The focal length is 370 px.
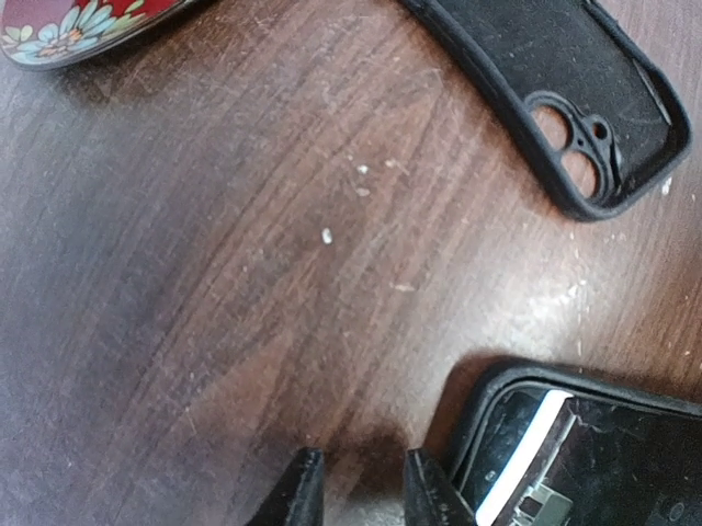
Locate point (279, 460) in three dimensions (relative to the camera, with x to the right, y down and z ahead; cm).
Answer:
(-2.4, 5.5, 9.8)

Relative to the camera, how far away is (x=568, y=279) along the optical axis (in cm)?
10.1

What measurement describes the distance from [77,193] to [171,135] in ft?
0.138

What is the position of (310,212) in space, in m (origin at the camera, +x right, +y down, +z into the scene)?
(-0.014, -0.017, 0.101)

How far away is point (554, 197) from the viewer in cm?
9.9

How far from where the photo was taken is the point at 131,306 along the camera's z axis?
10.0 cm

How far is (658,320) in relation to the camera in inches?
3.94

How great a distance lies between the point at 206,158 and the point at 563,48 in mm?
125

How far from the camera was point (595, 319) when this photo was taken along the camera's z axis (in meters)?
0.100

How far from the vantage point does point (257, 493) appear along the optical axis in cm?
9.8

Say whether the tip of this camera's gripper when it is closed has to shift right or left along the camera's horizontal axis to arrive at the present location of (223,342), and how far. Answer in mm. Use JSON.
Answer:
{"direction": "left", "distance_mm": 41}

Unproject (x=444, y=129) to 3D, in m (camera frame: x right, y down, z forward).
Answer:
(0.025, -0.043, 0.102)

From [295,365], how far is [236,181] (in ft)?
0.182

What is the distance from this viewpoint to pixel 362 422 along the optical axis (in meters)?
0.099

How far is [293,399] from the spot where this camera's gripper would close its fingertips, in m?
0.027

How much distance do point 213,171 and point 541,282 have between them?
10.3 centimetres

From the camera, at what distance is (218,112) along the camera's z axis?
4.03 inches

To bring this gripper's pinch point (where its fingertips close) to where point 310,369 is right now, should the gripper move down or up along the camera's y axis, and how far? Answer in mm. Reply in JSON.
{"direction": "up", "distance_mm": 26}

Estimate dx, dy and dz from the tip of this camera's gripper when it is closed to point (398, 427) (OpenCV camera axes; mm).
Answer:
(10, -9, 6)

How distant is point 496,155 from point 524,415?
77 millimetres

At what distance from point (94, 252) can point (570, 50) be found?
177 millimetres

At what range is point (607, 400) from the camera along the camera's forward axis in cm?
9.4
